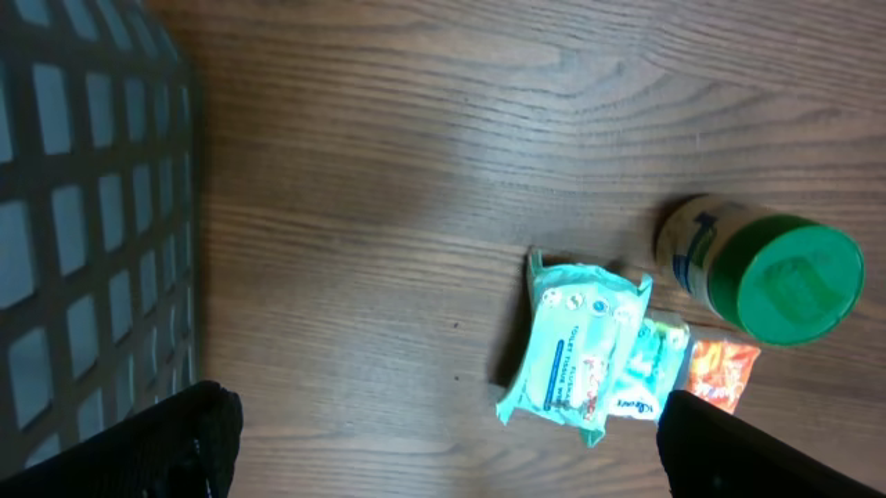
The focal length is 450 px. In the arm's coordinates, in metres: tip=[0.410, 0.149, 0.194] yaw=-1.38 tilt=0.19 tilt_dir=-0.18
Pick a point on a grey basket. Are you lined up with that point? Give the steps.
Grey basket: at (97, 78)
Where the gripper would land: (422, 215)
Error right in the picture ≈ -0.107 m
Error up in the picture ≈ 0.072 m
Picture right, in the arm's axes = (cos(yaw), sin(yaw)) = (cos(-1.38), sin(-1.38)) = (0.190, -0.982)
Picture up, in the arm's axes = (-sin(yaw), cos(yaw)) = (0.982, 0.190)
Move = error right × picture right + error up × picture up = -0.107 × (0.190, -0.982) + 0.072 × (0.982, 0.190) = (0.050, 0.119) m
Target = tip + move = (0.410, 0.149) + (0.050, 0.119) = (0.460, 0.268) m
Distance to move = √(0.050² + 0.119²) = 0.129 m
Lined up (within 0.02 m)? 0.129 ≥ 0.02, so no
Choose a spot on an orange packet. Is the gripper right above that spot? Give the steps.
Orange packet: at (721, 364)
Where the gripper would land: (422, 215)
Error right in the picture ≈ 0.203 m
Error up in the picture ≈ -0.099 m
Picture right, in the arm's axes = (cos(yaw), sin(yaw)) = (cos(-1.38), sin(-1.38)) = (0.190, -0.982)
Picture up, in the arm's axes = (-sin(yaw), cos(yaw)) = (0.982, 0.190)
Move = error right × picture right + error up × picture up = 0.203 × (0.190, -0.982) + (-0.099) × (0.982, 0.190) = (-0.059, -0.218) m
Target = tip + move = (0.410, 0.149) + (-0.059, -0.218) = (0.351, -0.069) m
Distance to move = √((-0.059)² + (-0.218)²) = 0.226 m
Lined up (within 0.02 m)? 0.226 ≥ 0.02, so no
